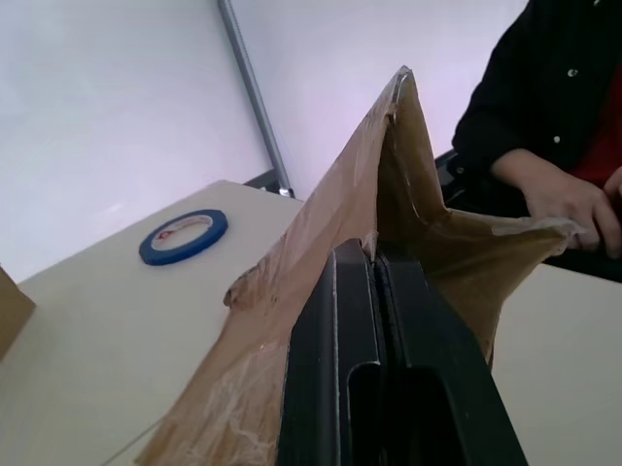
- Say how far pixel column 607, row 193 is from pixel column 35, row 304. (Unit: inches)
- It's about 30.3 in.
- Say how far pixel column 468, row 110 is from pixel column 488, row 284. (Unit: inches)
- It's about 29.3 in.
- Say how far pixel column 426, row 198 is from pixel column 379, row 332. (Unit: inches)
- It's about 1.9 in.
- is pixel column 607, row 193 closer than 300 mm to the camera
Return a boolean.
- false
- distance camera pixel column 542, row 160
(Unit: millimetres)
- Pixel column 542, row 160 sits about 597 mm away.
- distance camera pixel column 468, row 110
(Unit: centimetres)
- 74.3 cm.
